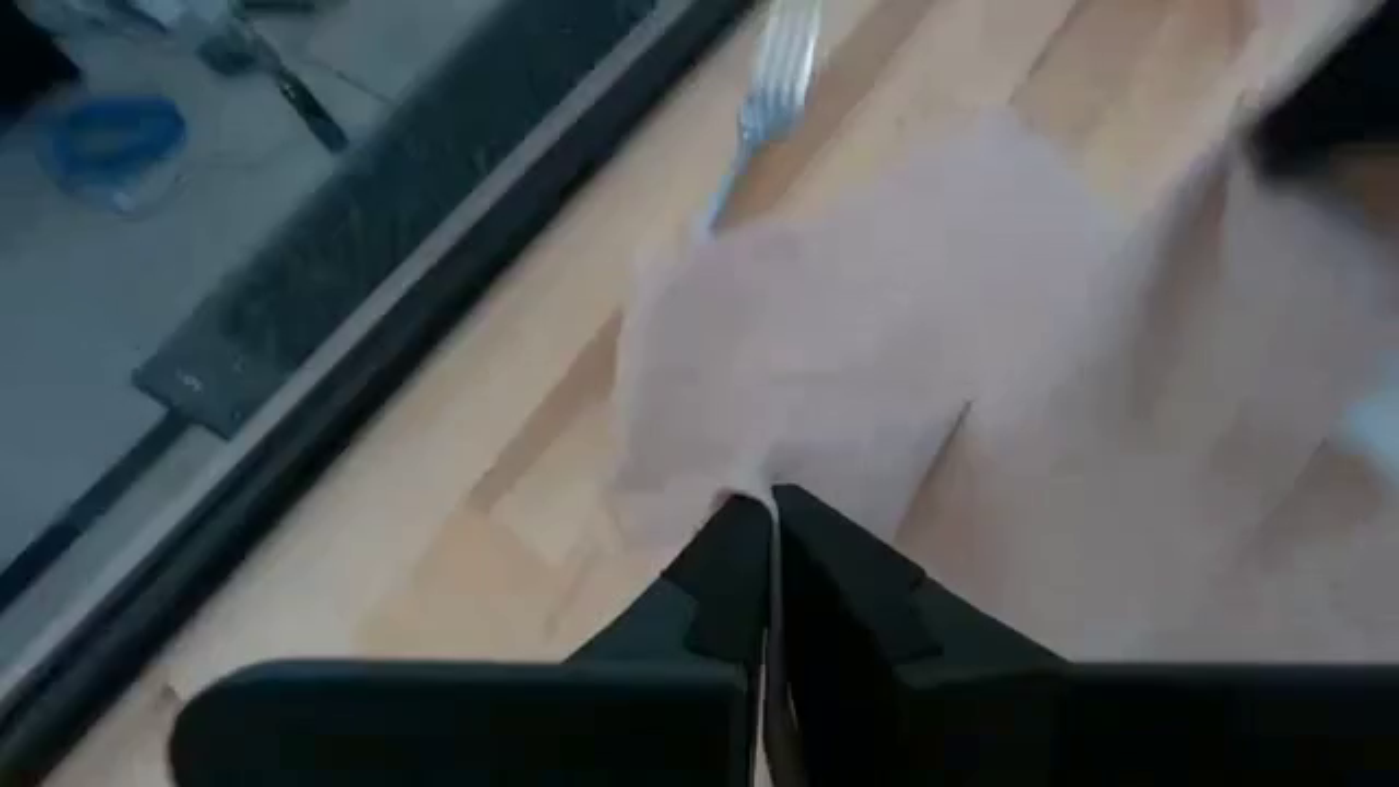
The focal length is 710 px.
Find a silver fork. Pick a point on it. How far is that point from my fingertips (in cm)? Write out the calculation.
Where the fingertips would meet: at (770, 524), depth ≈ 11.0 cm
Silver fork: at (774, 101), depth ≈ 32.8 cm
Ahead = object depth − fingertip depth = 32.8 − 11.0 = 21.8 cm
Right of the fingertips ≈ 2.2 cm
Down from the fingertips ≈ -15.8 cm
Total distance = √(ahead² + right² + down²) = √(21.8² + 2.2² + (-15.8)²) = 27.0 cm
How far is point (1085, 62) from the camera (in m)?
0.325
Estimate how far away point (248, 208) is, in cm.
147.2
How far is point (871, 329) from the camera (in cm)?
26.8
